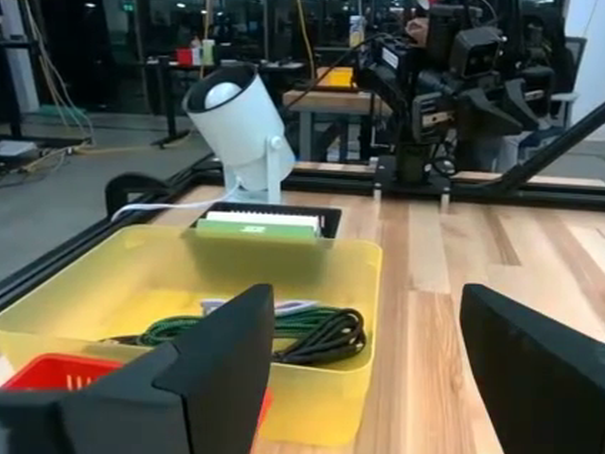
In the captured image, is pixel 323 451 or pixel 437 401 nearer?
pixel 323 451

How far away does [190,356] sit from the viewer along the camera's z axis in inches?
2.79

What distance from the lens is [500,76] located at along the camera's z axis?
55.3 cm

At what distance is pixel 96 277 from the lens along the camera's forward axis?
422 millimetres

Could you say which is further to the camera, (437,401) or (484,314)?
(437,401)

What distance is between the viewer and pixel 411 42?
0.65 meters

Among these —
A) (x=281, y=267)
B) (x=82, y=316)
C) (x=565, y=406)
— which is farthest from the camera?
(x=281, y=267)

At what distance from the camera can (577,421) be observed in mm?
63

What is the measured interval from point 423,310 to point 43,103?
18.273ft

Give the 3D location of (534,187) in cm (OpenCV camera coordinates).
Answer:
(38.3, -6.5, 73.8)

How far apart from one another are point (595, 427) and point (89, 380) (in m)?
0.29

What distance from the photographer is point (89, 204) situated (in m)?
3.13

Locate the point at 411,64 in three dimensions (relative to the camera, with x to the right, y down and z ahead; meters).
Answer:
(0.158, -0.234, 0.658)

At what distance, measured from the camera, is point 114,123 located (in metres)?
5.07

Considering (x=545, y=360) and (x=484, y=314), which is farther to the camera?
(x=484, y=314)

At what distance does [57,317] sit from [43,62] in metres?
5.38

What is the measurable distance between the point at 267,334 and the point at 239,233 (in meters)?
0.36

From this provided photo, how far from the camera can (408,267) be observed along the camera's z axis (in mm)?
527

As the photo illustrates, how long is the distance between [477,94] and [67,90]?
5.39 meters

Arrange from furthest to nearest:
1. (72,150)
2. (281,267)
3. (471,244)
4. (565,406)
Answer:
(72,150) > (471,244) > (281,267) > (565,406)

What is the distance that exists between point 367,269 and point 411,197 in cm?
35.3

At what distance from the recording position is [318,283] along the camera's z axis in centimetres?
45.3

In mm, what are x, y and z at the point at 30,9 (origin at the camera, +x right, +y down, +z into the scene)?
(-2683, -2154, 4683)
